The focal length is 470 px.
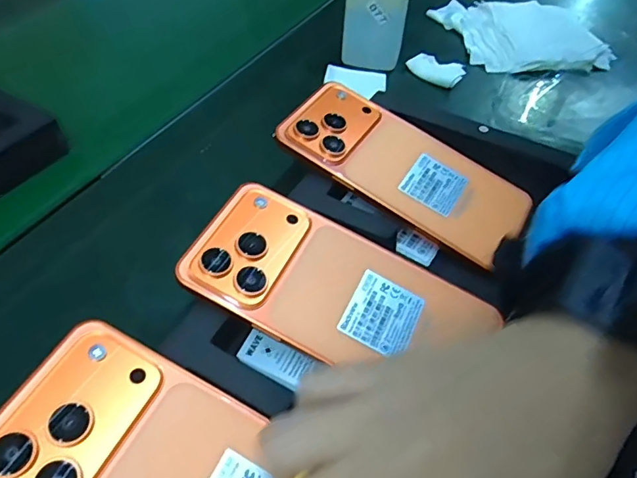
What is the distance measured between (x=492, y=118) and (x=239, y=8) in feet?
6.24

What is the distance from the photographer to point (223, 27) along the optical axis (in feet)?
6.74

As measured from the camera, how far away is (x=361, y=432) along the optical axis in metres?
0.13

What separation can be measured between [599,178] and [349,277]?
122mm

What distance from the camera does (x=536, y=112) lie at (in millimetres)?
400

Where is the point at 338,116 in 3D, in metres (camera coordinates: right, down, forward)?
(0.013, -0.082, 0.310)

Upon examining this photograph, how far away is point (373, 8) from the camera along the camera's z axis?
395mm

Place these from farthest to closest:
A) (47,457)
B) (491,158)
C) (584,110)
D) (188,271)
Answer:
1. (584,110)
2. (491,158)
3. (188,271)
4. (47,457)

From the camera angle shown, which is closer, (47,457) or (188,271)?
(47,457)

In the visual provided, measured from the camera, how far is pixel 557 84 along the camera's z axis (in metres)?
0.41

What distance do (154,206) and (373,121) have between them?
0.529 feet

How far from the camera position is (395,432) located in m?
0.13

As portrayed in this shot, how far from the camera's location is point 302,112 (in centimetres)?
30.3

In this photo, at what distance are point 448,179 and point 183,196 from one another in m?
0.18

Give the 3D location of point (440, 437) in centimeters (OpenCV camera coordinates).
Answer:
(3.3, 5.5, 12.9)

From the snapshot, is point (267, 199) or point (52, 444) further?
point (267, 199)

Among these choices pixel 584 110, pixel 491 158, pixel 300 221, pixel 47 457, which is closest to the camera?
pixel 47 457

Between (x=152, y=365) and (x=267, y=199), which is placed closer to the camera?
(x=152, y=365)

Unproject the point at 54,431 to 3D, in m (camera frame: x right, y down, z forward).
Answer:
(-0.102, 0.075, 0.179)

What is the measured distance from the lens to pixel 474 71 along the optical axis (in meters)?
0.44

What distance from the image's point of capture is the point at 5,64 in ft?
2.32

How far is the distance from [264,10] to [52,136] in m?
1.91

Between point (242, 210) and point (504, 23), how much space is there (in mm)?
372
